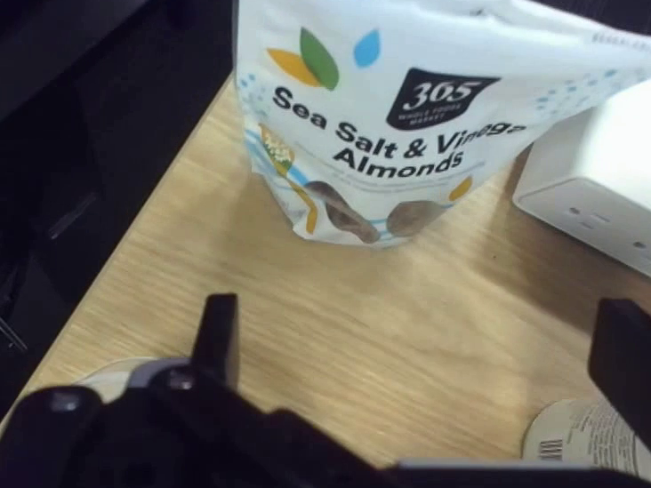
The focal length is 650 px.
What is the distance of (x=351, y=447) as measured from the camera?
0.318 metres

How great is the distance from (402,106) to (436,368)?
0.512 feet

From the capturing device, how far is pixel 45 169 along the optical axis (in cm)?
35.1

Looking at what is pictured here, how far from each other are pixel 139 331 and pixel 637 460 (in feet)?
0.716

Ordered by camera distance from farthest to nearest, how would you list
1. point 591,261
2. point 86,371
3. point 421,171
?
point 591,261 > point 86,371 > point 421,171

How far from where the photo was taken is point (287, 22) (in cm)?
21.6

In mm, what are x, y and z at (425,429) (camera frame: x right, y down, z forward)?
(49, 92, 327)

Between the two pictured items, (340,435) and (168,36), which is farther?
(168,36)

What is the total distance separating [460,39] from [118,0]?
202mm

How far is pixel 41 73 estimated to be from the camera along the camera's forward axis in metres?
0.307

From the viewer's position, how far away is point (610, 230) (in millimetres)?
351

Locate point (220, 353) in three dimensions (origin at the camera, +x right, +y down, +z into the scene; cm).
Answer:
(-2.0, 2.1, 12.6)

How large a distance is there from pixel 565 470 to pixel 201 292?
9.75 inches

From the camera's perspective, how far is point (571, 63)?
224mm

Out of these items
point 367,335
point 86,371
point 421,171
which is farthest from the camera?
point 367,335

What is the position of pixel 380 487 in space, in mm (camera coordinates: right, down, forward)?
(7, 30, 82)

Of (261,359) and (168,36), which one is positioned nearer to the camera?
(261,359)

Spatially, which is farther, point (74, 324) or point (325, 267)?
point (325, 267)

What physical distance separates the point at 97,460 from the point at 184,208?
240 millimetres

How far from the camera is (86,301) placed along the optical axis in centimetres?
31.2

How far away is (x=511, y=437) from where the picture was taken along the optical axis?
335 millimetres

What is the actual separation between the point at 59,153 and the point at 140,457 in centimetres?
28.0

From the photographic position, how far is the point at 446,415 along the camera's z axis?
331mm
